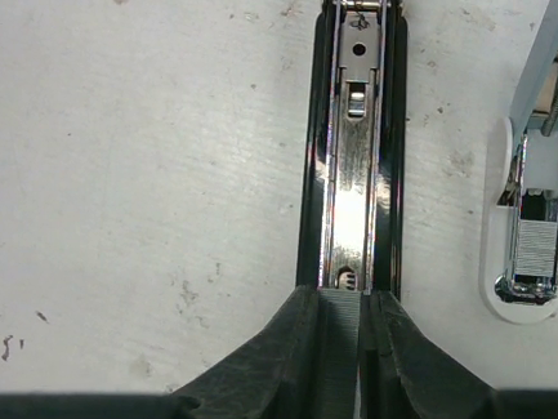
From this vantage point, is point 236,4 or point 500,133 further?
point 236,4

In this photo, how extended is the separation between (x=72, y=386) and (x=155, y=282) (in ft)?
0.150

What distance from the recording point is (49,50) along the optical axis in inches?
8.43

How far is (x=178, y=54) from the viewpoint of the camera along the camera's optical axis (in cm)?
20.7

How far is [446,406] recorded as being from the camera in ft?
0.229

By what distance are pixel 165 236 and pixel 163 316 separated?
0.091ft

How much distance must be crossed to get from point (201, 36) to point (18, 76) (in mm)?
67

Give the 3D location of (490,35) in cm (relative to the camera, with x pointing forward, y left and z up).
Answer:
(19.1, -7.5, 6.1)

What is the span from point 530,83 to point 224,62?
105 millimetres

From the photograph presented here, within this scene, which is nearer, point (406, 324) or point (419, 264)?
point (406, 324)

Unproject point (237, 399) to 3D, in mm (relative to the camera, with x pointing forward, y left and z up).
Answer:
(76, 5, -26)

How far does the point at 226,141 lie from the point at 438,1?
0.090 metres

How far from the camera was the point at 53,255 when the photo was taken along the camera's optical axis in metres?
0.207

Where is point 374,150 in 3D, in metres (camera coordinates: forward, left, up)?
(0.165, -0.029, 0.018)

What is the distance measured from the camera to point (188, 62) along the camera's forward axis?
0.676 feet

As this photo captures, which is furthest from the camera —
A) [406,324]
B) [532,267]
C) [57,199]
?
[57,199]

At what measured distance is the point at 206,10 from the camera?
20.7 centimetres

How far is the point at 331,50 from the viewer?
171mm

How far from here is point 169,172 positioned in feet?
0.667

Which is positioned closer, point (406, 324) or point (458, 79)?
point (406, 324)

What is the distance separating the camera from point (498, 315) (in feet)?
0.595

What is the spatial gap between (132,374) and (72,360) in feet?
0.070

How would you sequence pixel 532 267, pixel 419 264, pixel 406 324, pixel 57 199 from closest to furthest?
pixel 406 324, pixel 532 267, pixel 419 264, pixel 57 199
